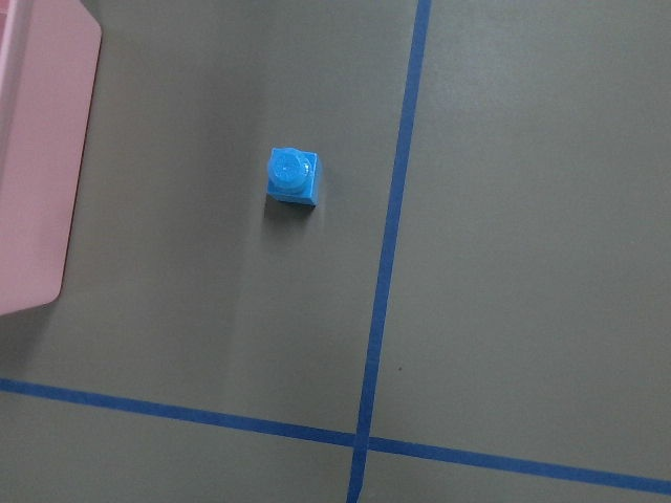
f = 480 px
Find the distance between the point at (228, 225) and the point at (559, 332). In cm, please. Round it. ~26 centimetres
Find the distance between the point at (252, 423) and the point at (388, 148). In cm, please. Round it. ~23 centimetres
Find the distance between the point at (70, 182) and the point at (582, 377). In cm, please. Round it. ~40 centimetres
